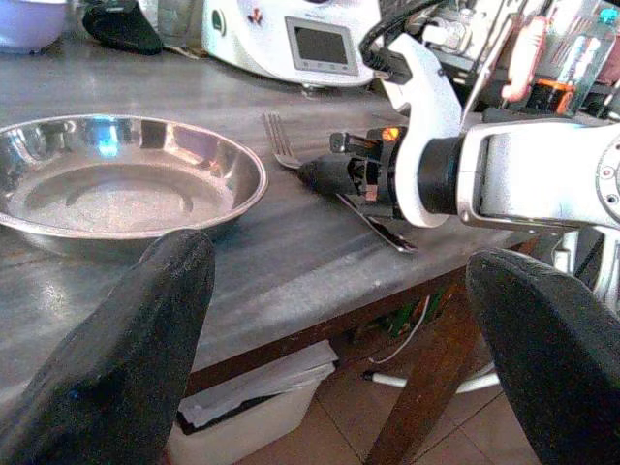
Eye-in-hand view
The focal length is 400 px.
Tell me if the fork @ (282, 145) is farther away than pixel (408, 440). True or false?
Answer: false
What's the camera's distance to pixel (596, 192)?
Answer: approximately 171 millimetres
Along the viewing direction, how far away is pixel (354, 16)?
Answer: approximately 654 millimetres
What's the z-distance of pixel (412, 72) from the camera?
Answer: approximately 234 millimetres
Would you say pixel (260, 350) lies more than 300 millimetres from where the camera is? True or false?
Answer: false
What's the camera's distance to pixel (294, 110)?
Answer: approximately 499 millimetres
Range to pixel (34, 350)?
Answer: approximately 149 millimetres
